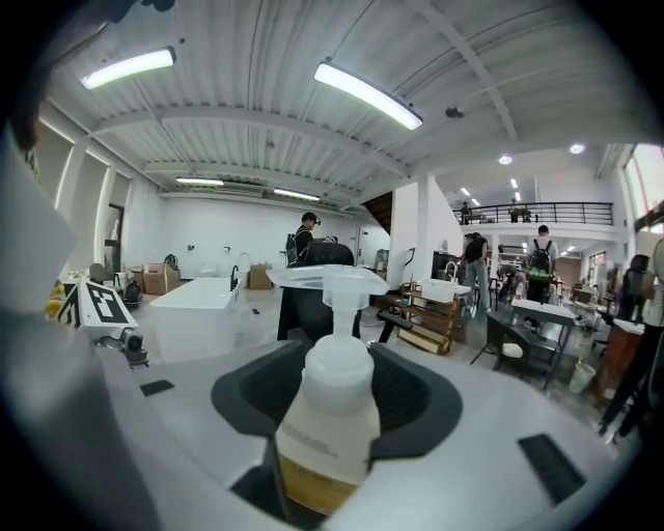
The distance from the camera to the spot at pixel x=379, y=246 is 6.19 m.
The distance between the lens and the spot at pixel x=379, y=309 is 3.25 m.
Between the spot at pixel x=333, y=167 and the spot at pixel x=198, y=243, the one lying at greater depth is the spot at pixel x=198, y=243.
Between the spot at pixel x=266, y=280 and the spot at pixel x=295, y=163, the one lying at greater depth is the spot at pixel x=266, y=280.
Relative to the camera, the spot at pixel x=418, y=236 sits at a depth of 2.46 m.
